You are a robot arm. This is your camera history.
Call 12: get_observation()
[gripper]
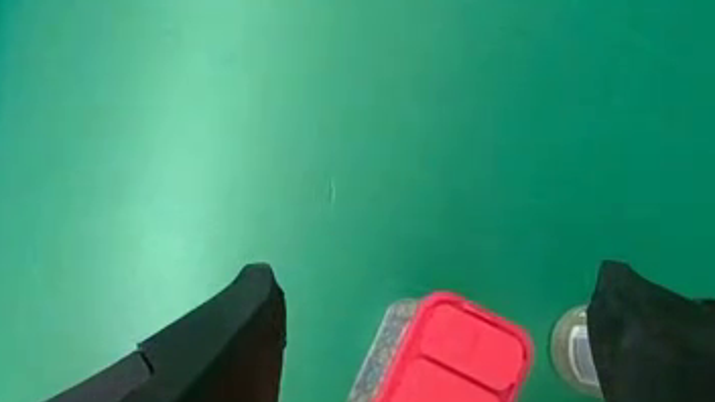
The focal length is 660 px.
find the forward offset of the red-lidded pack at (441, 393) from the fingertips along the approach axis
10.3 cm from the fingertips.
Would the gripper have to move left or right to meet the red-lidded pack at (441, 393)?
Right!
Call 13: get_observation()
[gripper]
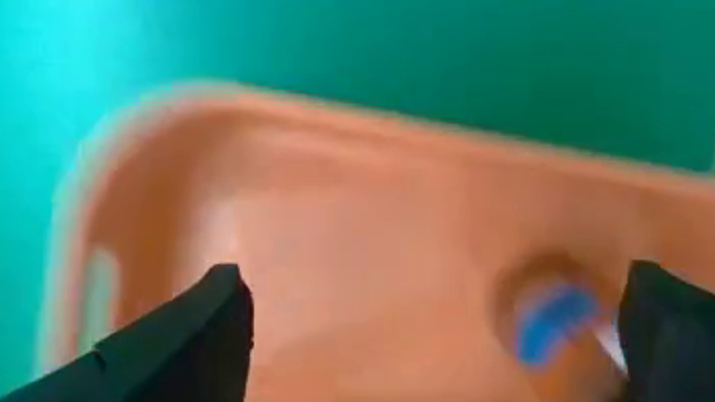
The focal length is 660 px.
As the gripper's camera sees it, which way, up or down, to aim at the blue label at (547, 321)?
In the picture, down.
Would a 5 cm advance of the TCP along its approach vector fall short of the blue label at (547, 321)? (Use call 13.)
Yep.
